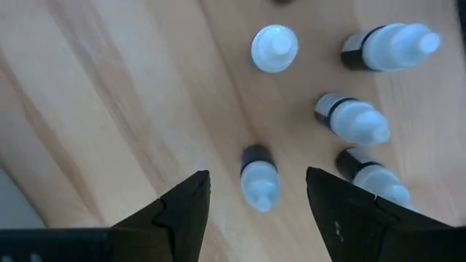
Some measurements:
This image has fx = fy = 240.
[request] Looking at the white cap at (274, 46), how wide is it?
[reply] 1.7 cm
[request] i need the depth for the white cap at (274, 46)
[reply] 7.9 cm
